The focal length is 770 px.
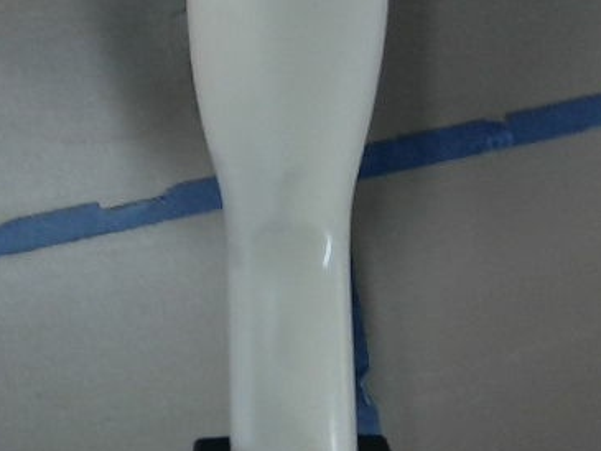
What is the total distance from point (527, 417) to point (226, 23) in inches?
6.49

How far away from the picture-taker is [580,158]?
0.225 metres

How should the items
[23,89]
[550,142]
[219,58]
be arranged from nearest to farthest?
[219,58]
[23,89]
[550,142]

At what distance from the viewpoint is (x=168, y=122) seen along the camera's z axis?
0.676 feet

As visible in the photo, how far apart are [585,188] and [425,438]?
0.290 ft

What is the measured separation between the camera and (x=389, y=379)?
241mm

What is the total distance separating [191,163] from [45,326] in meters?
0.066

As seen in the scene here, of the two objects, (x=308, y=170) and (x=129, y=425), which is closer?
(x=308, y=170)

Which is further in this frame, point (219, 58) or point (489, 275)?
point (489, 275)

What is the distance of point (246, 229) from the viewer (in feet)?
0.466

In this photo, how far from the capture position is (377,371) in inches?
9.44

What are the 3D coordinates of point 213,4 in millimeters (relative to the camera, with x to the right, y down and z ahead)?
(-16, -41, 139)

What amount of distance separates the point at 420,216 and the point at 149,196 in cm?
7.8

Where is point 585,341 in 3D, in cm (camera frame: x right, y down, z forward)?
(8.7, 3.6, 24.5)

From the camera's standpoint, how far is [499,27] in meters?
0.210

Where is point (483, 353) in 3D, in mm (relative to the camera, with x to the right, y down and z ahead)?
(56, 39, 242)

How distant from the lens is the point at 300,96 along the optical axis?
0.452 ft

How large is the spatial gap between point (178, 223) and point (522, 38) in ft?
0.350

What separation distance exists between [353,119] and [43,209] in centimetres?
10.7

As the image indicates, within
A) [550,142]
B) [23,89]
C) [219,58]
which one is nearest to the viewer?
[219,58]

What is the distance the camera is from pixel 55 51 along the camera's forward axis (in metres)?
0.196

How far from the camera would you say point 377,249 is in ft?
0.742

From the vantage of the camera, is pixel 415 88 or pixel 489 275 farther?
pixel 489 275
